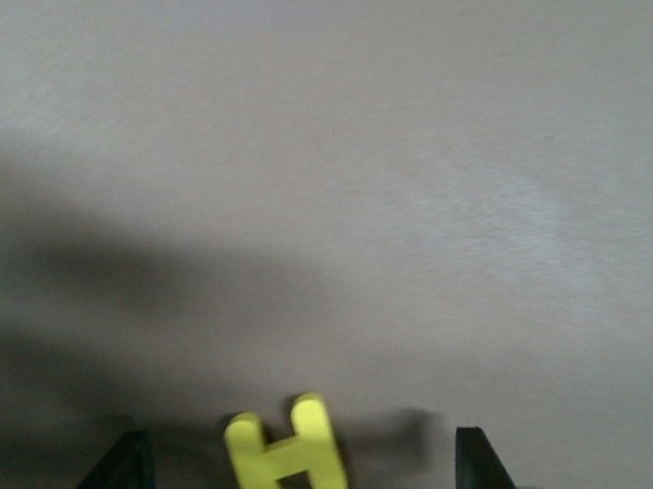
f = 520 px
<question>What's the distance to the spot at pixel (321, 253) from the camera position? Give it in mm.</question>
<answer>160 millimetres</answer>
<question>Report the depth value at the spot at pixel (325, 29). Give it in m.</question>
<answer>0.162 metres</answer>
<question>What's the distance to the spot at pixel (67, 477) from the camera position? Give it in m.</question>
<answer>0.155 metres</answer>
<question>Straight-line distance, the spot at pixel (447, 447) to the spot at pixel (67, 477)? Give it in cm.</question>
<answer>11.7 centimetres</answer>
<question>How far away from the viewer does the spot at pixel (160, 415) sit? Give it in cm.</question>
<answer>15.7 centimetres</answer>
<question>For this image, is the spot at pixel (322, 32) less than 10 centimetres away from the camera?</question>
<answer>no</answer>
